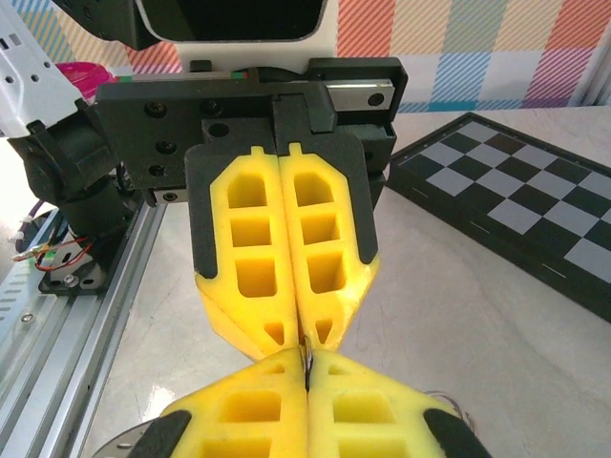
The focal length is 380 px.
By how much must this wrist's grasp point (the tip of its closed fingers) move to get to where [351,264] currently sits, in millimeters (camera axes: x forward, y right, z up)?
(10, 12, 26)

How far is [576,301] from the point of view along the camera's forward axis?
358 millimetres

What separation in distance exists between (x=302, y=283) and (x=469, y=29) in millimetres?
667

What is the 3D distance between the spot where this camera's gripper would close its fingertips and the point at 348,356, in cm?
25.1

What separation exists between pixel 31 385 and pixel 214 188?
337 mm

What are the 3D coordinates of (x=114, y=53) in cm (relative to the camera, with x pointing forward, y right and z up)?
(61.0, -30.7, 29.0)

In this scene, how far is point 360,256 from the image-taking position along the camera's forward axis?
104mm

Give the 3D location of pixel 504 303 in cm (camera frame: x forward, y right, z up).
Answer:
(36.1, 19.7, -7.1)

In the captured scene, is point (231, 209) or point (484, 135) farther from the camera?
point (484, 135)

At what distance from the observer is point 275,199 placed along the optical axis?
105mm

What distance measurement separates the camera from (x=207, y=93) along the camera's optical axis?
11.4 centimetres

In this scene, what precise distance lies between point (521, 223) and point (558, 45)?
0.445m

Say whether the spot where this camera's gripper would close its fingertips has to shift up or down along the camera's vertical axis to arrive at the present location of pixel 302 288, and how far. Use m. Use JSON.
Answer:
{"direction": "up", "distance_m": 0.020}

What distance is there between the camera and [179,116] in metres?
0.116

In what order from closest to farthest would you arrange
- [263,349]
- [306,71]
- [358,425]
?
[358,425] < [263,349] < [306,71]

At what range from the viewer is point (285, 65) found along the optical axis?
13.4 cm

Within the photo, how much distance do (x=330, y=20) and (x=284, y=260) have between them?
71 millimetres

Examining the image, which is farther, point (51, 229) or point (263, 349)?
point (51, 229)

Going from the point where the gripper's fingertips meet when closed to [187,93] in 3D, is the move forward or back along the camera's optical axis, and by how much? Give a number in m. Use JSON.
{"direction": "forward", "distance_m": 0.020}

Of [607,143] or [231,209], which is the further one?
[607,143]

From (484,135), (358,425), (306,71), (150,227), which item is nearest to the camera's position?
(358,425)

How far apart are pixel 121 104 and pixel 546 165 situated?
1.608ft

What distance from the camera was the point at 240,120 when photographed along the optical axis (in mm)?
116

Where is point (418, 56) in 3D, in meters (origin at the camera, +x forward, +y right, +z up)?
(0.632, 0.199, 0.295)

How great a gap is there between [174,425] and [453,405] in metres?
0.296

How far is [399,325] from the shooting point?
0.349 meters

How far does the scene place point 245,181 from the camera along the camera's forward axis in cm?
10.7
